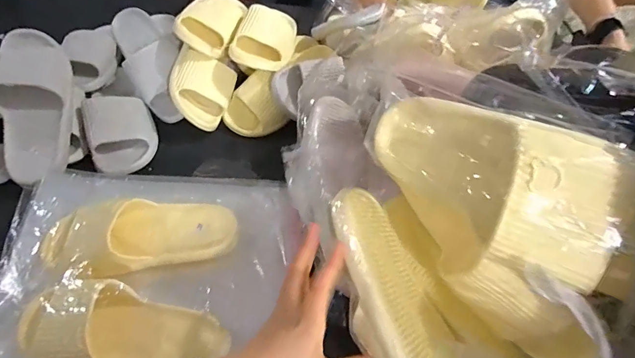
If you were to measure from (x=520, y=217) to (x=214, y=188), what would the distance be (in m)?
0.41

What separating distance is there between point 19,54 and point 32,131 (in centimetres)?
13.9

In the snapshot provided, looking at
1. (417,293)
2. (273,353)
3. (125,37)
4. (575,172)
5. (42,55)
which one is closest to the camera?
(575,172)

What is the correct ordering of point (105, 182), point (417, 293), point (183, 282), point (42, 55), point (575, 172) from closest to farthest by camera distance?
point (575, 172) < point (417, 293) < point (183, 282) < point (105, 182) < point (42, 55)

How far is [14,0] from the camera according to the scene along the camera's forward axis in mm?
911

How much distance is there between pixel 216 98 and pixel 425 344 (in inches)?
21.14

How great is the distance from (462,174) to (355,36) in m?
0.40

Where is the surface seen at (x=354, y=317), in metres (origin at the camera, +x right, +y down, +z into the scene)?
(0.037, 0.138, 0.382)

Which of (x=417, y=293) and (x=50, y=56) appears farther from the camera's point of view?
(x=50, y=56)

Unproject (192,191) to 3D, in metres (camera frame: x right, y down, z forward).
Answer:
(-0.185, 0.018, 0.563)

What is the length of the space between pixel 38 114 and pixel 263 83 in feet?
1.22

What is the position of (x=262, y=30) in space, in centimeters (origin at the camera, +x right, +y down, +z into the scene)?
(-9.9, -26.2, 69.8)

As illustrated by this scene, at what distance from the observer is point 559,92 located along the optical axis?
1.062 ft

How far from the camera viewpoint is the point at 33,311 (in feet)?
1.45

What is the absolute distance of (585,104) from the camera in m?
0.31

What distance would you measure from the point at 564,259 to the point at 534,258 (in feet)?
0.06

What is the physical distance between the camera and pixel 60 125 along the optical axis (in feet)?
2.01

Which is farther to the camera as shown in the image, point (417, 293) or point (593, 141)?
point (417, 293)

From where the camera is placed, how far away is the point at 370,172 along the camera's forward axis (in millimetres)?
559

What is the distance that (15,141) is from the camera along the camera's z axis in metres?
0.59

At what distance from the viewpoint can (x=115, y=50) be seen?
2.570ft

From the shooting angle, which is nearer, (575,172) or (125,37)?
(575,172)

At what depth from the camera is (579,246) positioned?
0.28 meters
